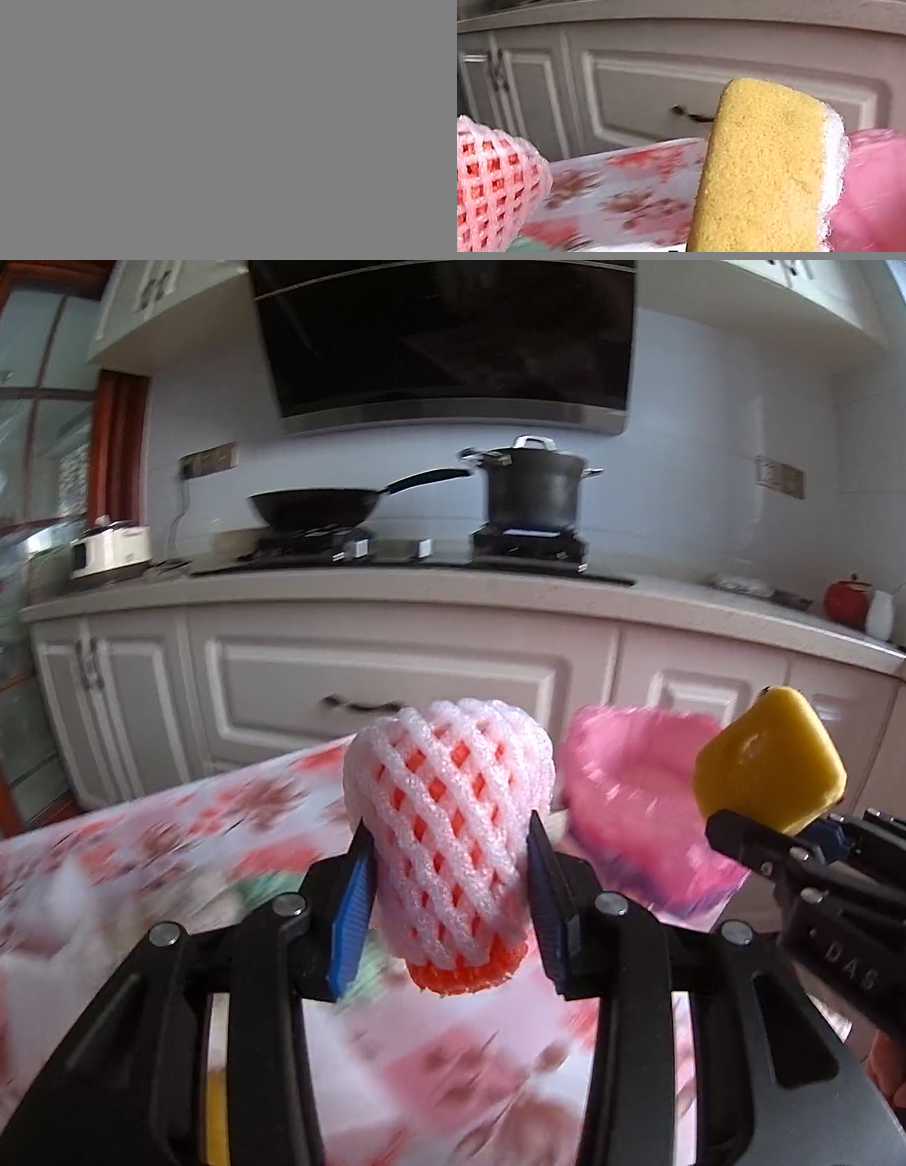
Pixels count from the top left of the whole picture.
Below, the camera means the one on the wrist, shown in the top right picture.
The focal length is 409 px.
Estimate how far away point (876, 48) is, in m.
0.473
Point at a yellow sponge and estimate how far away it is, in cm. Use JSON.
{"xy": [760, 212], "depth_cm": 9.5}
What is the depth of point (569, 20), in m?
0.745
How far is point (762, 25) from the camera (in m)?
0.547
